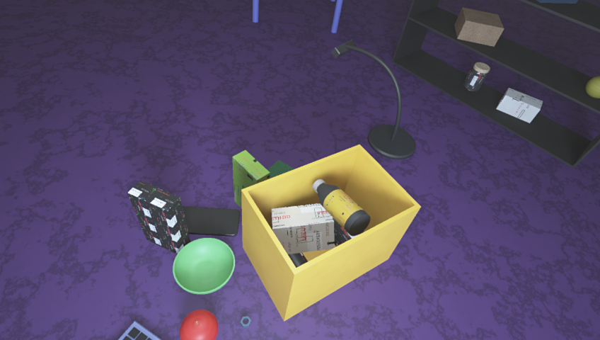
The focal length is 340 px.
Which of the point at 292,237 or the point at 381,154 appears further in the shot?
the point at 381,154

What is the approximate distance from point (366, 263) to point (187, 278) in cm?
39.6

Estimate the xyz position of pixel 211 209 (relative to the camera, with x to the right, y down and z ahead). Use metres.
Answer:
(-0.229, 0.101, 0.882)

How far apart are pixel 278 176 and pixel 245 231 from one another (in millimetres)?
151

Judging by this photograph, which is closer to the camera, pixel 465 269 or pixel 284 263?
pixel 284 263

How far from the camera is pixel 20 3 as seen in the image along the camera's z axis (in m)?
1.502

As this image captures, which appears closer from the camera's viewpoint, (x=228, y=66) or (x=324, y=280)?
(x=324, y=280)

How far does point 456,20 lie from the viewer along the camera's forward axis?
52.97 inches

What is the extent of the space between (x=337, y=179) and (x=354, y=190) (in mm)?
60

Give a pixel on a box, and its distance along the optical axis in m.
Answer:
(303, 228), 0.712 m

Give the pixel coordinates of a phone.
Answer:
(211, 221)

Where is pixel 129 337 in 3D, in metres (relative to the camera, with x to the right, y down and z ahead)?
(-0.328, 0.321, 0.657)

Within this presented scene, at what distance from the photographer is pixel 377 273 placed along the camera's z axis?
823 millimetres

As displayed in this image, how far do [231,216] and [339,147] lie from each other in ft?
1.400

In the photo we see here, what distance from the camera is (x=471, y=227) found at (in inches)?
37.29

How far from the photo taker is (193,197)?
2.984 ft

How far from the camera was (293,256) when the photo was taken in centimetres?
76.5

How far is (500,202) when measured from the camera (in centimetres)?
102.4

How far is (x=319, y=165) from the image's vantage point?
746mm

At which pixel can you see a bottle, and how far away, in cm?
[342,207], 68.0 cm
